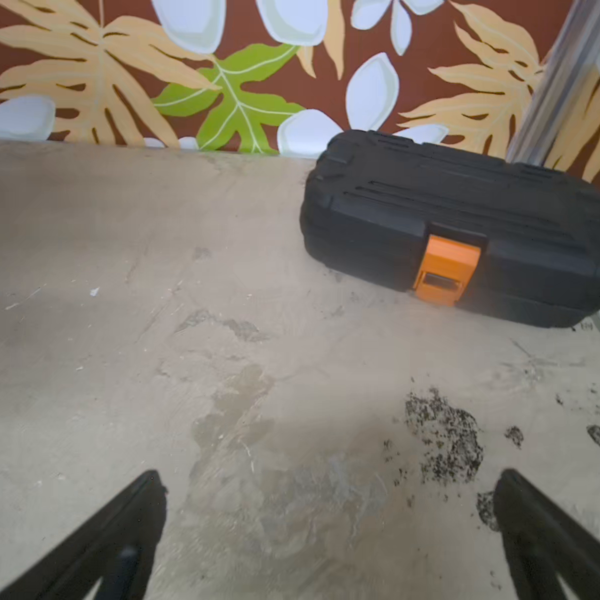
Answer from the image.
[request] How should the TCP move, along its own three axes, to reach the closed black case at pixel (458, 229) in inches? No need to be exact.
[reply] 4 inches right / 1 inch up / 7 inches forward.
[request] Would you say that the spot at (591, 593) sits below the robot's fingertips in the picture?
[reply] Yes.
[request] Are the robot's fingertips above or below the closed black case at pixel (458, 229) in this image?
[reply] The robot's fingertips appear below the closed black case at pixel (458, 229) in the image.
